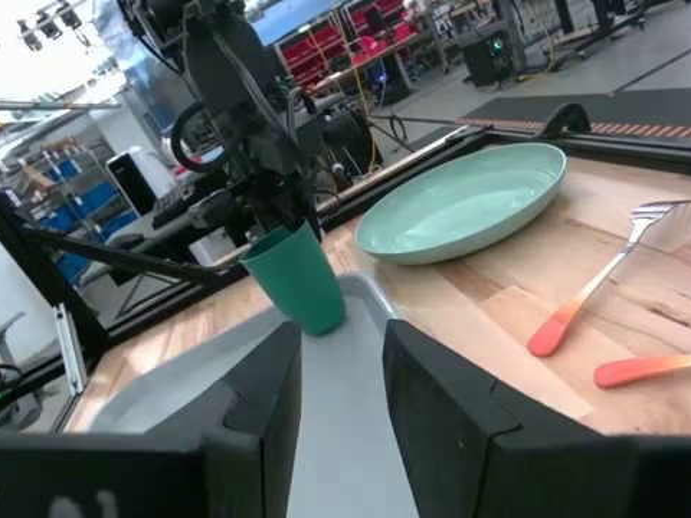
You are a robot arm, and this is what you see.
Question: What forward advance puts the fingertips level with the orange-handled spoon near column 625, row 371?
A. 31 cm
B. 67 cm
C. 14 cm
D. 6 cm
Answer: C

Question: Where's the fork near column 647, row 215 relative to the claw, left or right?
A. left
B. right
Answer: B

Question: How should I move, left or right, to get my gripper in line with the orange-handled spoon near column 625, row 371?
A. right
B. left
Answer: A

Question: Which way must you shift to be aligned with the cup: left or right?
A. right
B. left
Answer: B

